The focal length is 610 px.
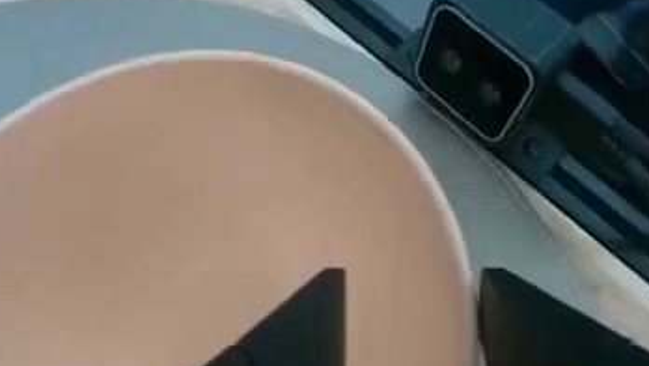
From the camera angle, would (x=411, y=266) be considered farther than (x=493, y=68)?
No

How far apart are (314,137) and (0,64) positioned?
168mm

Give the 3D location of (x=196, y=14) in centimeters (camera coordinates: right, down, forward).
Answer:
(-5.3, -7.1, 26.0)

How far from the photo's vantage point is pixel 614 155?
207 mm

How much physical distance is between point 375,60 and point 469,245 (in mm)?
85

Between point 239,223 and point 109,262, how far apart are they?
36 mm

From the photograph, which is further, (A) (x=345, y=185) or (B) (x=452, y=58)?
(B) (x=452, y=58)

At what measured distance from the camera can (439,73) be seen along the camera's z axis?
8.36 inches

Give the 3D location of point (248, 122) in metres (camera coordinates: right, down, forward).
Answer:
(-0.019, -0.015, 0.153)

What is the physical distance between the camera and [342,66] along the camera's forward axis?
0.246 metres

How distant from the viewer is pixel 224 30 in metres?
0.256

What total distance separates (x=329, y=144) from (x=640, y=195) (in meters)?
0.134

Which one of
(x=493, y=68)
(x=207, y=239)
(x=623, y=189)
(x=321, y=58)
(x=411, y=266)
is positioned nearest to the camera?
(x=411, y=266)

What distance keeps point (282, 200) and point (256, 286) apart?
0.028 meters

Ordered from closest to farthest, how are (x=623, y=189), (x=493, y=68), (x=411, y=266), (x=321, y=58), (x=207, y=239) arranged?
(x=411, y=266) < (x=207, y=239) < (x=493, y=68) < (x=623, y=189) < (x=321, y=58)

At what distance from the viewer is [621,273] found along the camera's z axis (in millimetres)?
212

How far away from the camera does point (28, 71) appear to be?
0.815 ft

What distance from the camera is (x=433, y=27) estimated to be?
20.3 centimetres

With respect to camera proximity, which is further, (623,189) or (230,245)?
(623,189)

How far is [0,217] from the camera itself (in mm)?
149

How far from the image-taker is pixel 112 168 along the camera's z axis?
6.22 inches

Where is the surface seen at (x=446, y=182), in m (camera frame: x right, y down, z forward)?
(0.046, 0.000, 0.225)

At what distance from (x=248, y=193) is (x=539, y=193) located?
0.390ft
